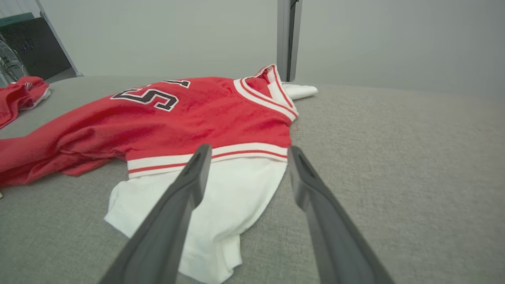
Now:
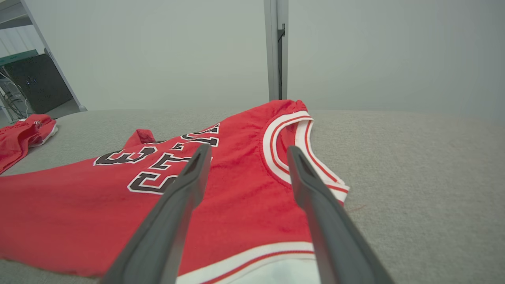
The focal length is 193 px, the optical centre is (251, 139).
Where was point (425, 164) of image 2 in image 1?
[451, 147]
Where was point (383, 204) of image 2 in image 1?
[405, 186]
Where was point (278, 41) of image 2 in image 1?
[291, 8]
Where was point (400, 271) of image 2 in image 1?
[424, 261]
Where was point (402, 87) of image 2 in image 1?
[420, 67]
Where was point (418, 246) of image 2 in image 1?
[444, 234]
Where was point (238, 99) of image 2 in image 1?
[243, 72]
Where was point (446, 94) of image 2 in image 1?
[466, 78]
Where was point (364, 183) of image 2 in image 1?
[384, 163]
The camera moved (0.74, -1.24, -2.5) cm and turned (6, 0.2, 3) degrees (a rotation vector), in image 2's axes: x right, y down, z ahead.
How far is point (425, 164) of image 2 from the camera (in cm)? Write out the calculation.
Same point in image 1: (451, 147)
Lens distortion: too large to triangulate
Depth by eye ≈ 22.4 cm
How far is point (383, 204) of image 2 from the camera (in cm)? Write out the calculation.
Same point in image 1: (405, 186)
Lens distortion: small
With the camera's turn undone = (405, 186) rotated by (-6, -0.2, -3) degrees = (411, 199)
Disparity in x = 411 - 383 = 28 px
Pixels from centre = 411 - 251 = 160 px
Depth = (focal length * move right - pixels from centre * move ahead) / disparity = (193 * 0.74 - 160 * (-2.5)) / 28 = (142.82 - (-400)) / 28 = 542.82 / 28 = 19.4 cm
